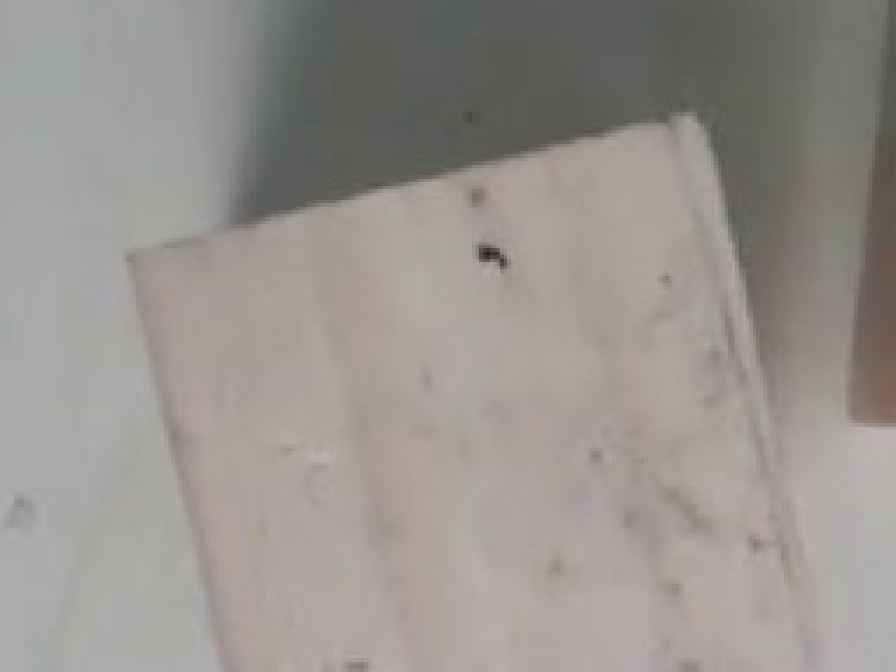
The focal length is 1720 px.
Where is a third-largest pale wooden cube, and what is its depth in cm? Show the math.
Location: (467, 418)
Edges: (198, 537), (763, 403)
Apparent size = √((763 − 198)² + (537 − 403)²) = 581 px
Actual size ≈ 5.8 cm
Distance from the camera = focal length × actual size ÷ apparent size = 1720 × 5.8 ÷ 581 = 17.2 cm
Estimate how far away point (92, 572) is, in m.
0.23
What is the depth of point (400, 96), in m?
0.23
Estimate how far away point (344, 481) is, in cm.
17.2
